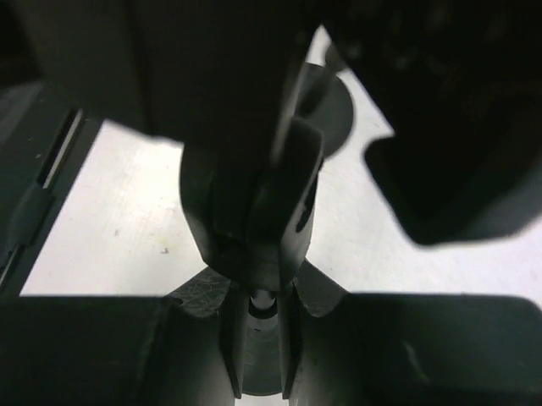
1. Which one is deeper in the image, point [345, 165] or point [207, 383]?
point [345, 165]
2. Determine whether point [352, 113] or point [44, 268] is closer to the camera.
point [44, 268]
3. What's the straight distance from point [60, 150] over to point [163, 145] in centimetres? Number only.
10.0
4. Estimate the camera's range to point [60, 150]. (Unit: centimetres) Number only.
32.6
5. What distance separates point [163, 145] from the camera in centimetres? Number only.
33.8
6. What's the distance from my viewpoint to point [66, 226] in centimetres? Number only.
31.4
